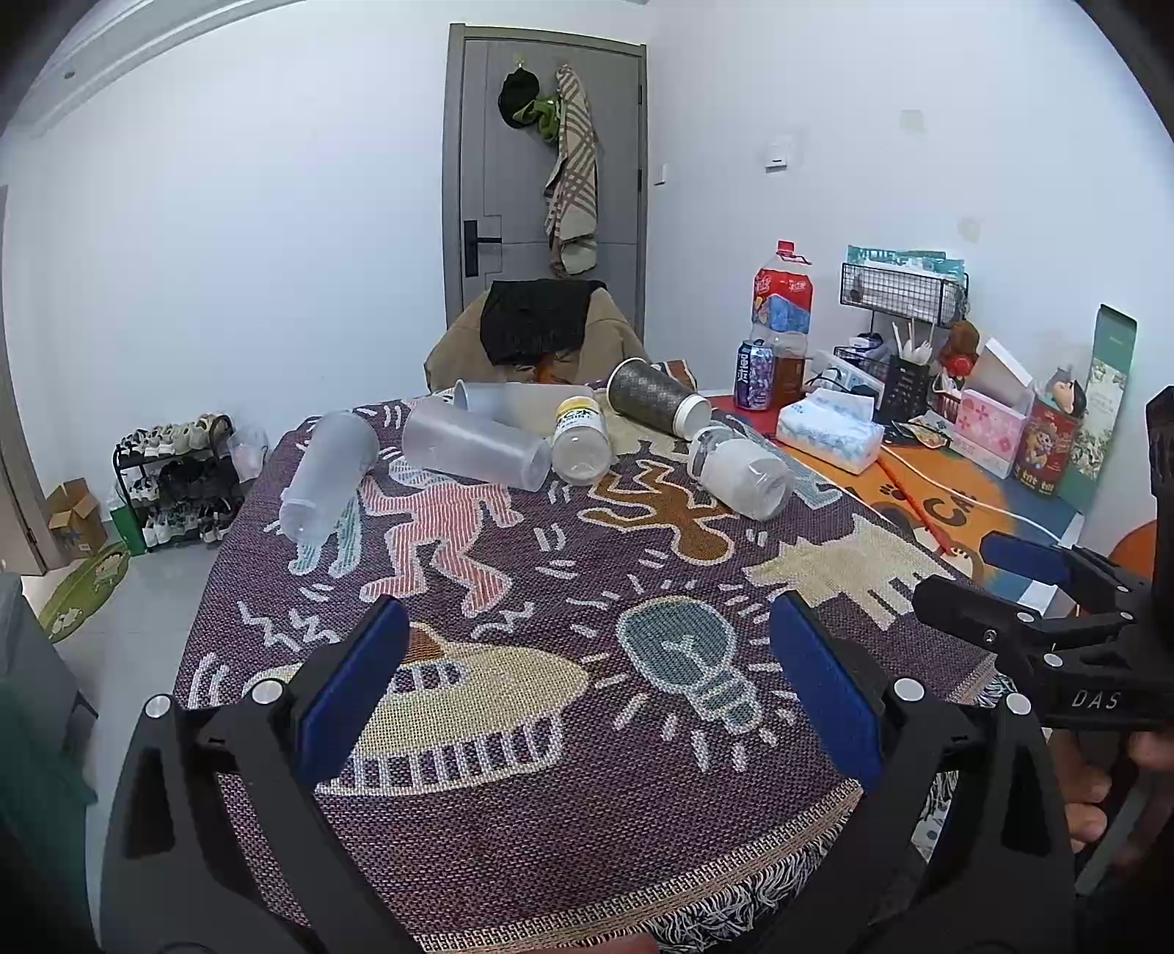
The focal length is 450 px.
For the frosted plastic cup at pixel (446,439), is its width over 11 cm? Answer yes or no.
No
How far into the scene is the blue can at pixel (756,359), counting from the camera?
Approximately 68.4 cm.
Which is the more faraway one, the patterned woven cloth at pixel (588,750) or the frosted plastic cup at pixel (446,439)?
The frosted plastic cup, I'd say.
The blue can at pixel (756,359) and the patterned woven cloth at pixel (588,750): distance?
They're about 63.7 cm apart.
